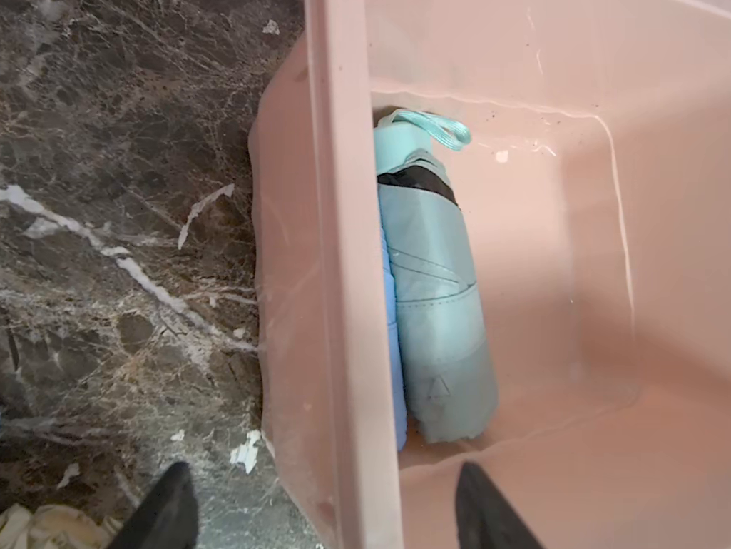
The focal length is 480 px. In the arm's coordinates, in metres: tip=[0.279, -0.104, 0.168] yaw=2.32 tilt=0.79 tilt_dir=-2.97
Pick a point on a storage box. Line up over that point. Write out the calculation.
Storage box: pixel (694, 160)
Going straight down, the gripper lands at: (167, 381)
Gap right in the image ~ 0.276 m
Gap up in the image ~ 0.110 m
Image right, in the arm's axes = (cos(yaw), sin(yaw)) = (cos(2.32), sin(2.32)) = (-0.681, 0.732)
Image up, in the arm's axes = (-sin(yaw), cos(yaw)) = (-0.732, -0.681)
Move = gap right * image right + gap up * image up = 0.276 * (-0.681, 0.732) + 0.110 * (-0.732, -0.681) = (-0.268, 0.127) m
New position = tip + move = (0.279, -0.104) + (-0.268, 0.127) = (0.011, 0.023) m
Length of the move = sqrt((-0.268)**2 + 0.127**2) = 0.297 m
Lined up before moving (within 0.02 m)? 0.297 >= 0.02, so no
